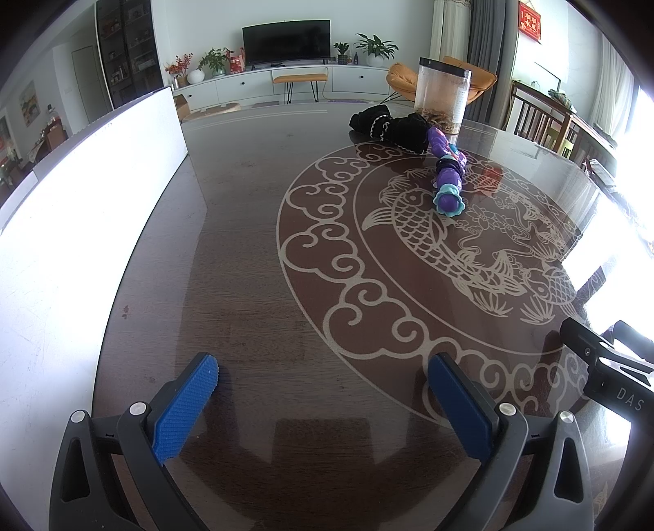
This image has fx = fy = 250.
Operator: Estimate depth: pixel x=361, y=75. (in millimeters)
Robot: Estimated at 1911 millimeters.
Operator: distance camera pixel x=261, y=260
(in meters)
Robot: About 0.156 meters from the camera.
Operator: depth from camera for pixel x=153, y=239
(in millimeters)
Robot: Roughly 172 millimeters.
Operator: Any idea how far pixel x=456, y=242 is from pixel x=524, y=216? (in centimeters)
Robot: approx 12.3 centimeters
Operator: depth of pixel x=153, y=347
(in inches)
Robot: About 4.7 inches from the camera.
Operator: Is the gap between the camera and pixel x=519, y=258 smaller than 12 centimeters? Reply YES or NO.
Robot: NO
